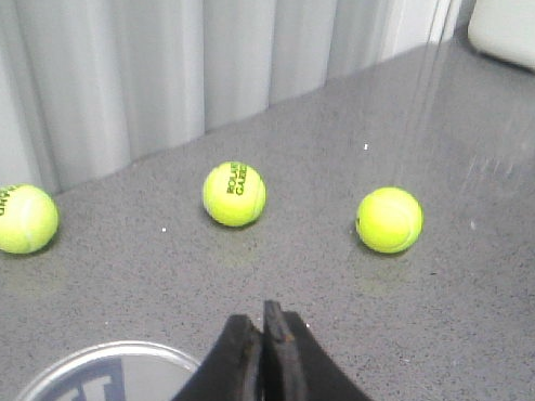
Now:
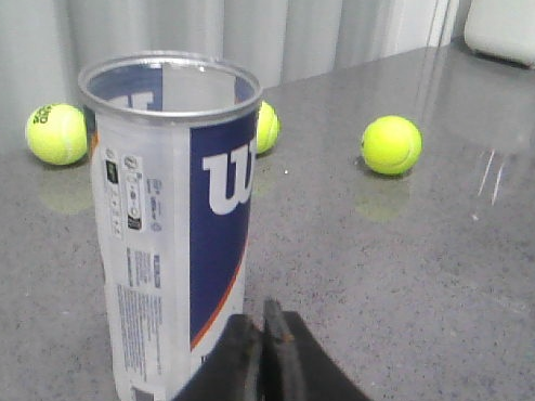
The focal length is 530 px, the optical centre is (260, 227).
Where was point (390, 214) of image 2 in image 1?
[388, 313]
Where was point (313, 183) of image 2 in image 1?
[304, 267]
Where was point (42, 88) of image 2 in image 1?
[0, 153]
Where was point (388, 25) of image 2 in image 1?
[386, 24]
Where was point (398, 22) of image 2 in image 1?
[396, 20]
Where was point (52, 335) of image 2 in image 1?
out of view
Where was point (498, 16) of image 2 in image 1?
[506, 15]
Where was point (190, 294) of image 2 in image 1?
out of view
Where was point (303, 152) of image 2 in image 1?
[293, 217]
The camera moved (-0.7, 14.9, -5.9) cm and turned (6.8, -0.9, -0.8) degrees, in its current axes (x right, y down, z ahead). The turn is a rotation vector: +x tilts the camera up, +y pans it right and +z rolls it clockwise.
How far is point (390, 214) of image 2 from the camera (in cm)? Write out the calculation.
Same point in image 1: (388, 313)
Lens distortion: small
Corrected for the turn = (388, 313) rotated by (-6.8, 0.9, 0.8) degrees = (399, 382)
Shift in y = 382 - 214 = 168 px
Pixels from centre = 382 - 227 = 155 px
Depth = (focal length * move down - pixels from centre * move ahead) / shift = (530 * 14.9 - 155 * (-5.9)) / 168 = (7897 - (-914.5)) / 168 = 8811.5 / 168 = 52.4 cm
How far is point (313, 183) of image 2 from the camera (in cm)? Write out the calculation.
Same point in image 1: (304, 267)
Lens distortion: small
Corrected for the turn = (304, 267) rotated by (-6.8, 0.9, 0.8) degrees = (312, 332)
Shift in y = 332 - 183 = 149 px
Pixels from centre = 332 - 227 = 105 px
Depth = (focal length * move down - pixels from centre * move ahead) / shift = (530 * 14.9 - 105 * (-5.9)) / 149 = (7897 - (-619.5)) / 149 = 8516.5 / 149 = 57.2 cm
